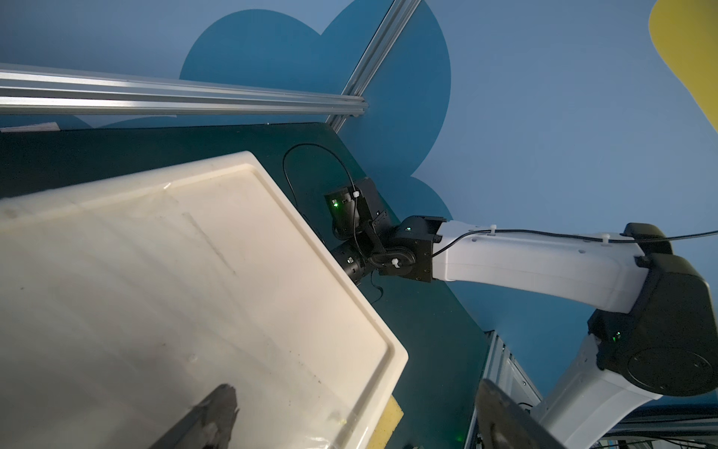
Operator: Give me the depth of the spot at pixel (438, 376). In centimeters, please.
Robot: 49.4 centimeters
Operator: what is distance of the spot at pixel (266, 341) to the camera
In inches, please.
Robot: 5.1 inches
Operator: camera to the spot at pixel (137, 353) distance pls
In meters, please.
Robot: 0.099 meters
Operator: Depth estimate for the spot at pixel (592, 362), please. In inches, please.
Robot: 9.9 inches
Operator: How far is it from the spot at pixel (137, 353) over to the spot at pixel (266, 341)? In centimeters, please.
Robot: 5.1 centimeters
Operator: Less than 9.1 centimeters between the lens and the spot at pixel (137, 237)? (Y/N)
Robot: N
